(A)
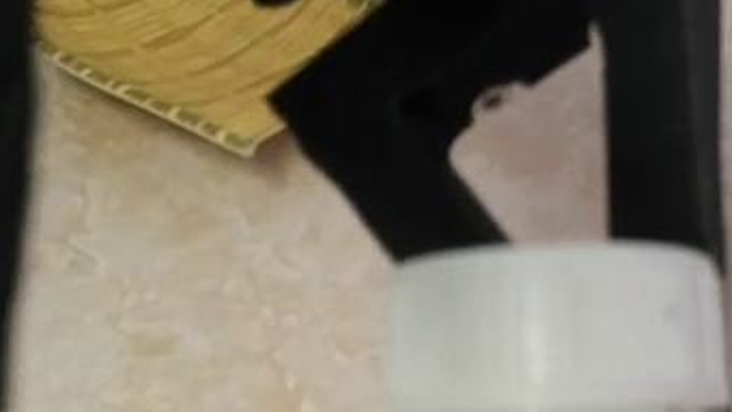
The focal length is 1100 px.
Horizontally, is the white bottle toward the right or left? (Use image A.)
right
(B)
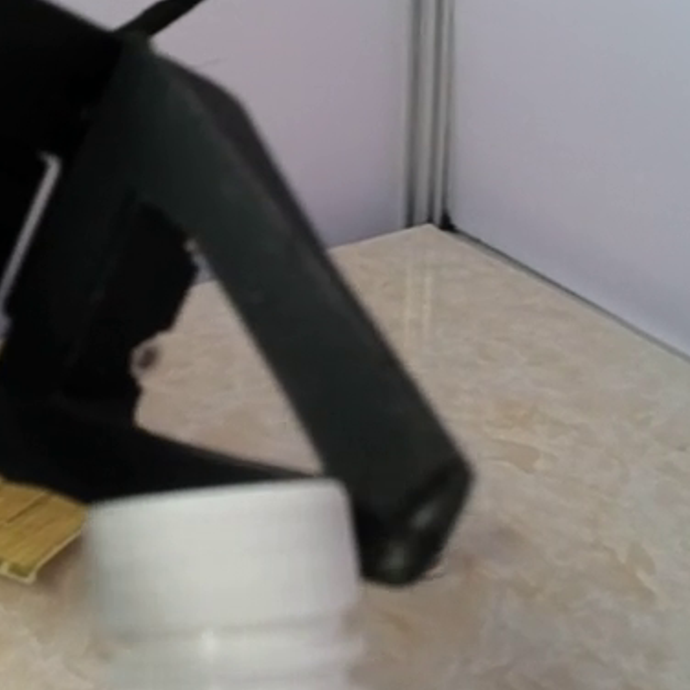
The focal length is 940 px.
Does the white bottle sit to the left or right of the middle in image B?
left
